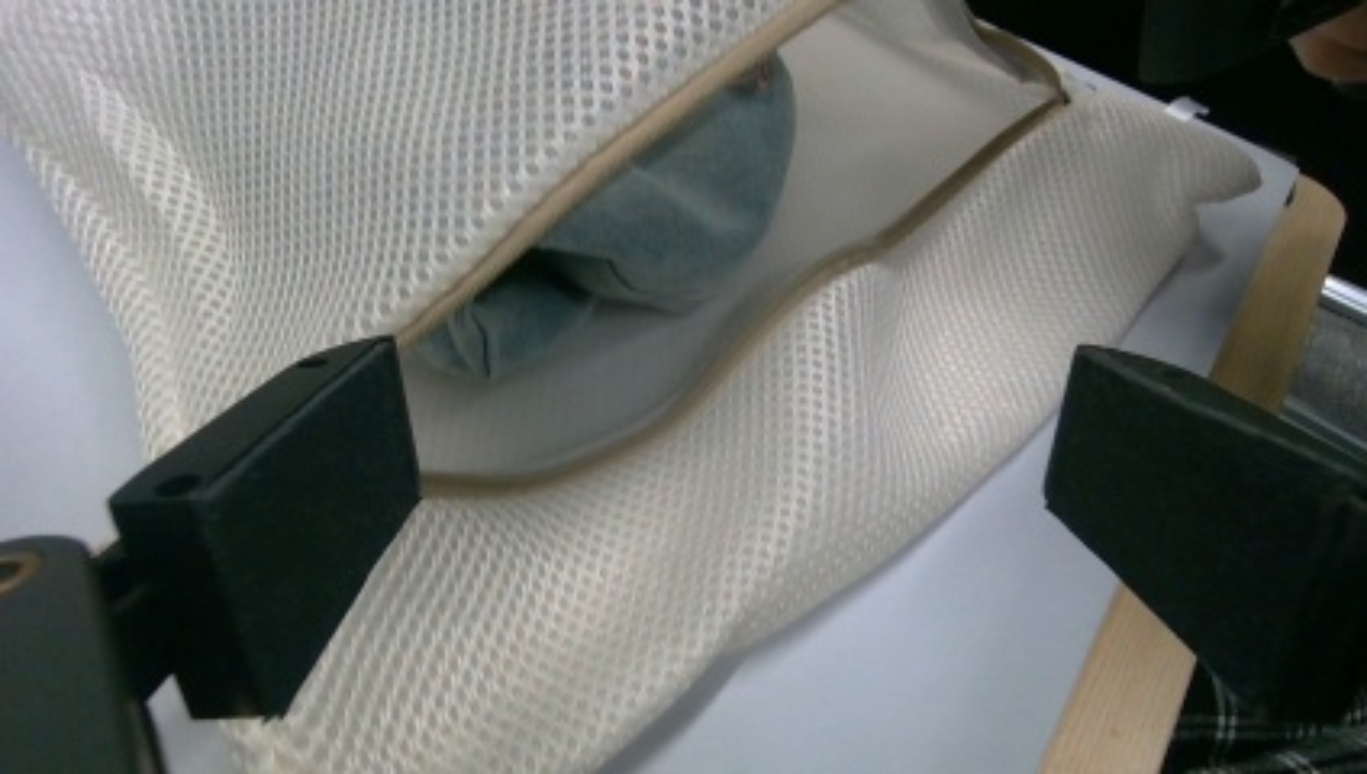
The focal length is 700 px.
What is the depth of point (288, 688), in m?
0.069
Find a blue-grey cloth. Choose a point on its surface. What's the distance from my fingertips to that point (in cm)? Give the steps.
Where the fingertips would meet: pixel (746, 399), depth ≈ 11.2 cm
Blue-grey cloth: pixel (652, 243), depth ≈ 17.3 cm
Forward = object depth − fingertip depth = 17.3 − 11.2 = 6.1 cm
Right of the fingertips ≈ -1.8 cm
Down from the fingertips ≈ -3.8 cm
Straight-line distance = √(forward² + right² + down²) = √(6.1² + (-1.8)² + (-3.8)²) = 7.4 cm
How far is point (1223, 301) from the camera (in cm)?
27.9
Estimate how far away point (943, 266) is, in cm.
25.3
